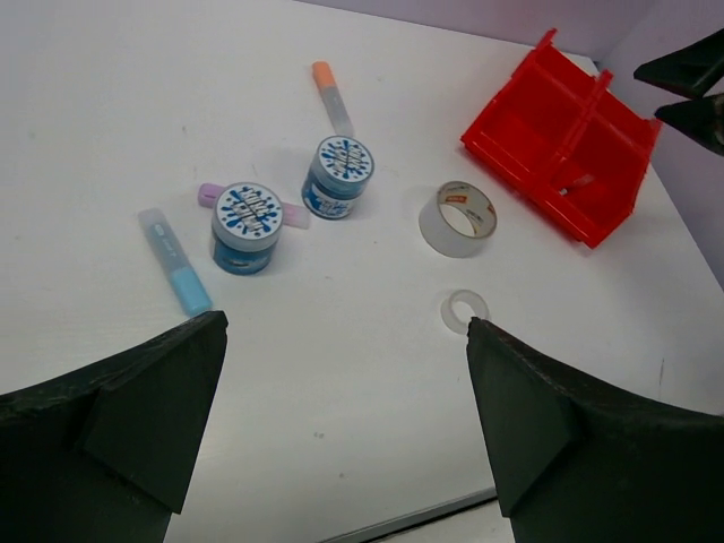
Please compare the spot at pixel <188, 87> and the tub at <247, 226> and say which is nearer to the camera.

The tub at <247, 226> sits closer.

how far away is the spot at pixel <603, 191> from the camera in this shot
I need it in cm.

The spot at pixel <603, 191> sits about 69 cm away.

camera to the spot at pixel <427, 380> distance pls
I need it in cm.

Around 46 cm.

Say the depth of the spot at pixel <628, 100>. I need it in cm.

I'd estimate 88 cm.

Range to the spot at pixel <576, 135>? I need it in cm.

Approximately 62 cm.

